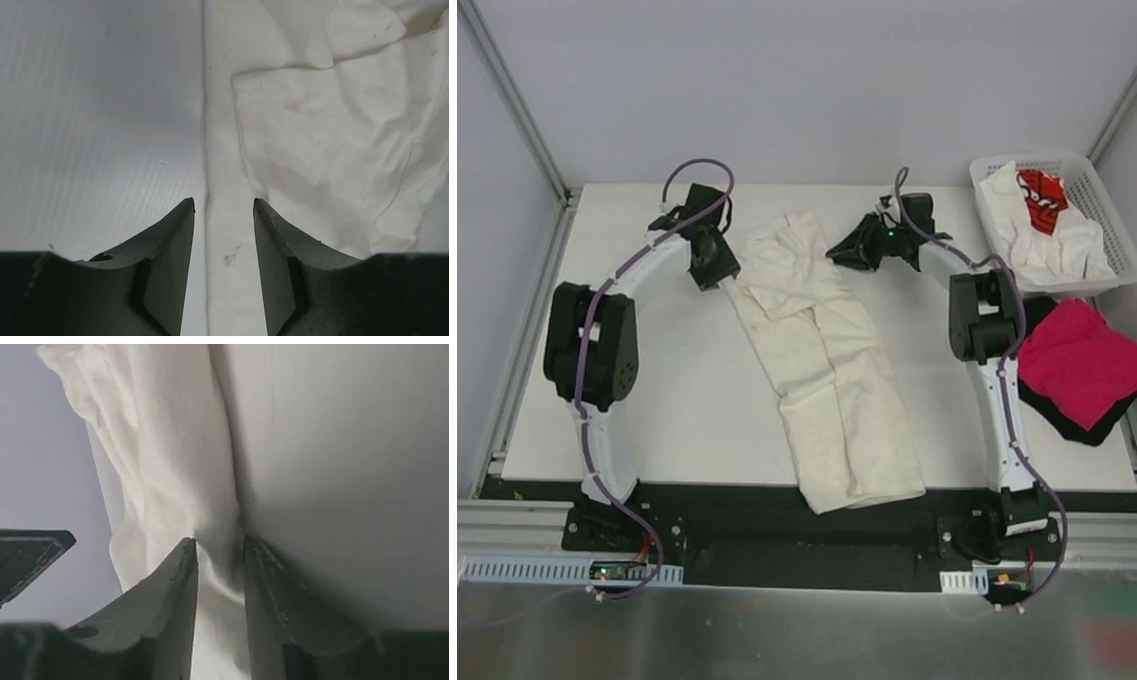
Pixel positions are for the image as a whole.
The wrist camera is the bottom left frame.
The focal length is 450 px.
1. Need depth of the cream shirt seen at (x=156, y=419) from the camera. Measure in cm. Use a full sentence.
The distance from the camera to the cream shirt seen at (x=156, y=419) is 14.9cm.
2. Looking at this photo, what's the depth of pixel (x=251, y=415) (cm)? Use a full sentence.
Pixel (x=251, y=415) has a depth from the camera of 13.1cm.
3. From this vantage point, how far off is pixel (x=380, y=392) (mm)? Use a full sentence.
Pixel (x=380, y=392) lies at roughly 80mm from the camera.
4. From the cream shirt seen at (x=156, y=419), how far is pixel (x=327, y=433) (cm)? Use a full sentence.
The distance from the cream shirt seen at (x=156, y=419) to pixel (x=327, y=433) is 7.0cm.
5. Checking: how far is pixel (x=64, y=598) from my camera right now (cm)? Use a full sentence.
The distance between the lens and pixel (x=64, y=598) is 91.4cm.
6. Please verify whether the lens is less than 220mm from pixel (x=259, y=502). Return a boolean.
True
